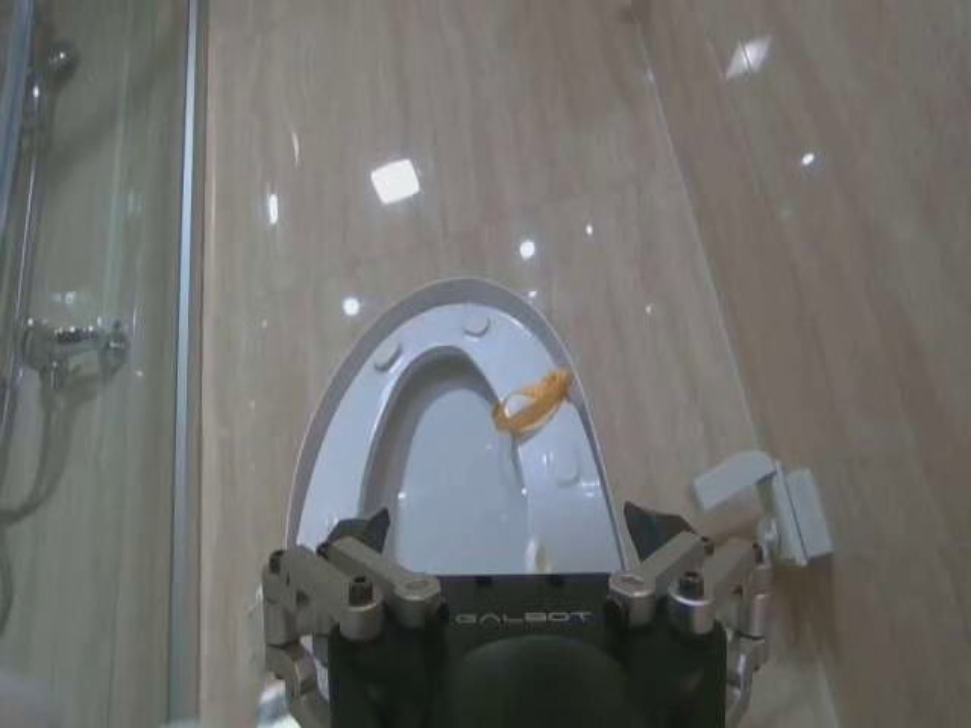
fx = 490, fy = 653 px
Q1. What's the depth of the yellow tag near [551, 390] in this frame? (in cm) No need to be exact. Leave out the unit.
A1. 56

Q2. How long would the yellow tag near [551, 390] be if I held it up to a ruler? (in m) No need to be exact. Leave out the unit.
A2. 0.09

